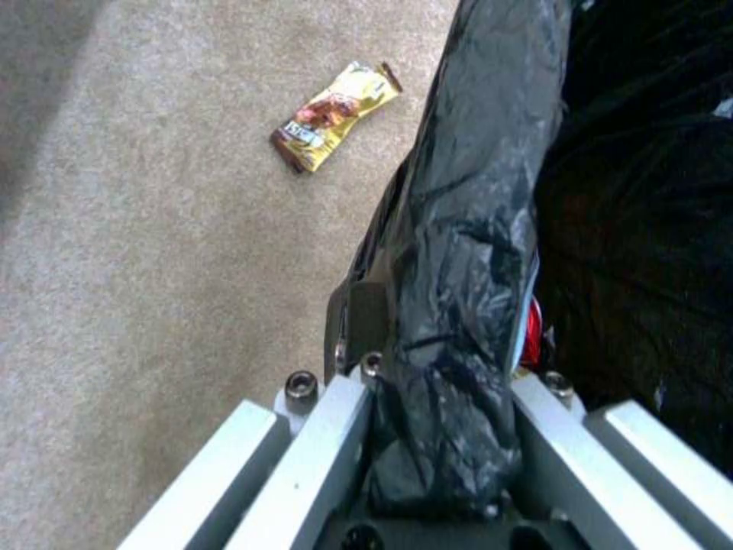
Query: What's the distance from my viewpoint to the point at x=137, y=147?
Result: 444 mm
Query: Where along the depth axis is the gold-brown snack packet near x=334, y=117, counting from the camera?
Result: 536 mm
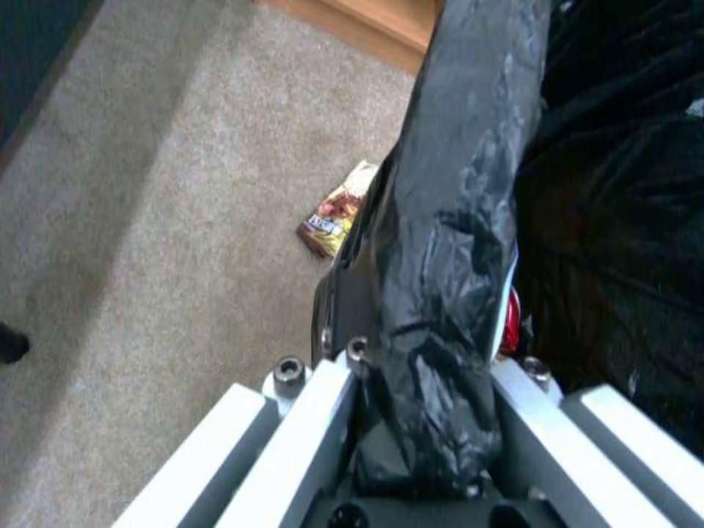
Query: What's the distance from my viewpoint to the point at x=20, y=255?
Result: 446 mm
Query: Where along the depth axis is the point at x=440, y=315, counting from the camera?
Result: 75 mm
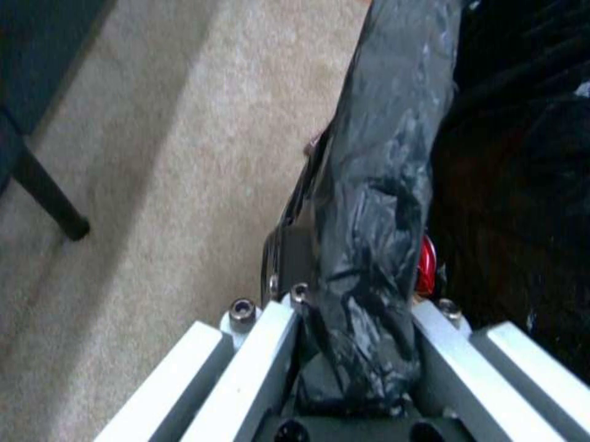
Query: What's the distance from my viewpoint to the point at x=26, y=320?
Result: 376 mm
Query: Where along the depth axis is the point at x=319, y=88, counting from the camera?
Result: 612 mm
